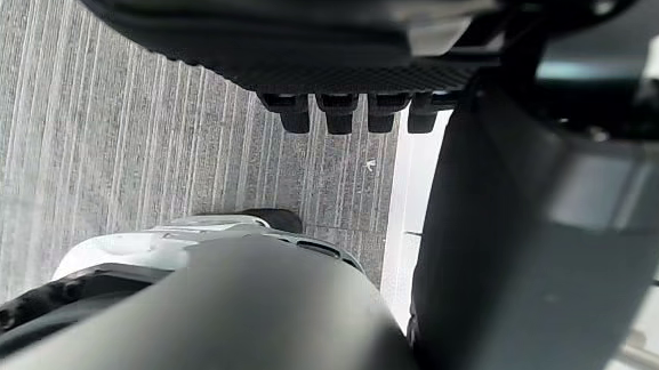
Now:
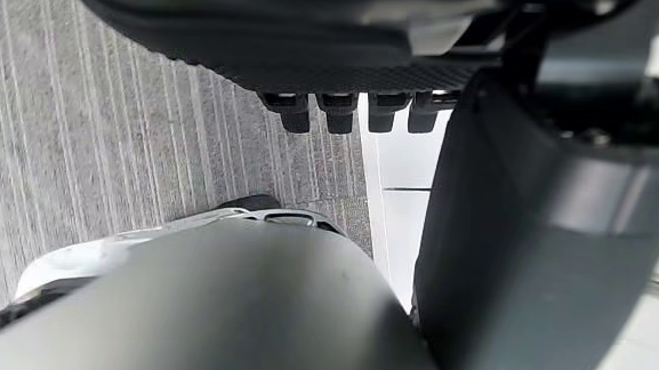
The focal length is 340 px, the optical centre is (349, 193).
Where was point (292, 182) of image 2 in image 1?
[319, 204]
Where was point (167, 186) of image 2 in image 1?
[202, 181]
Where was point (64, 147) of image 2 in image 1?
[121, 124]
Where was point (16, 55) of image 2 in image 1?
[104, 34]
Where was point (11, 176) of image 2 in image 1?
[67, 138]
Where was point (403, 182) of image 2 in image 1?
hidden
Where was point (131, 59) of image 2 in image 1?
hidden
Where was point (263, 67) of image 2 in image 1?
on the gripper
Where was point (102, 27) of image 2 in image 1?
hidden
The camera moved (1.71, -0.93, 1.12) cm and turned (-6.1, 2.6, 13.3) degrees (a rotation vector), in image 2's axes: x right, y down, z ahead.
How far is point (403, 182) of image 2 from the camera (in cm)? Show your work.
In image 1: hidden, so can't triangulate
Estimated depth ≈ 45.5 cm
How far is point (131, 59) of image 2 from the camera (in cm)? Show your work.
In image 1: hidden, so can't triangulate
Estimated depth ≈ 55.6 cm
